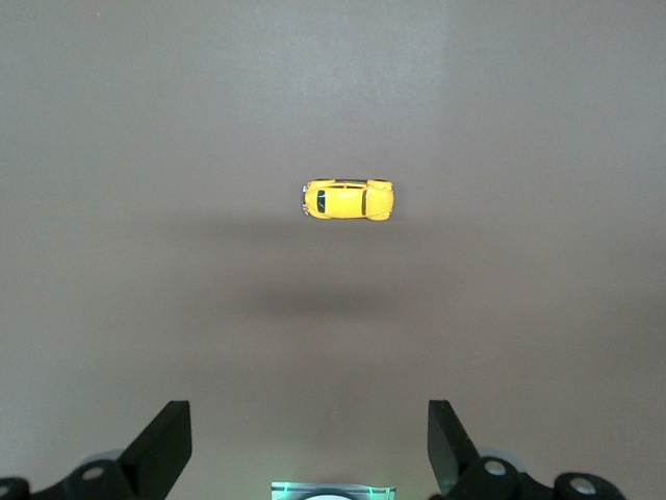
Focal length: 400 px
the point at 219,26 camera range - 17.4 inches
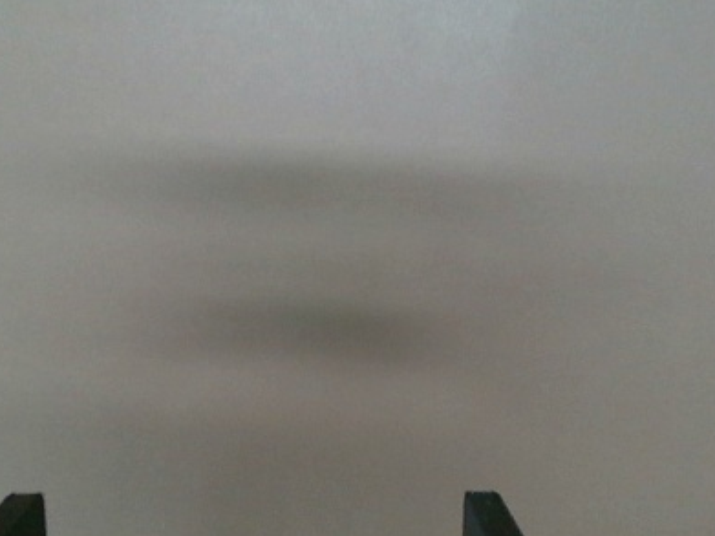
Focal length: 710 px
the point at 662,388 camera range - 18.5 inches
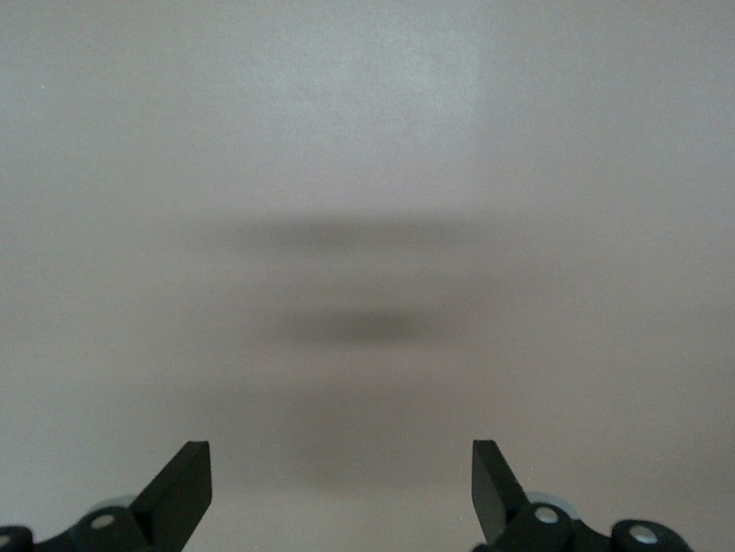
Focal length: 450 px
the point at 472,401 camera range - 18.8 inches
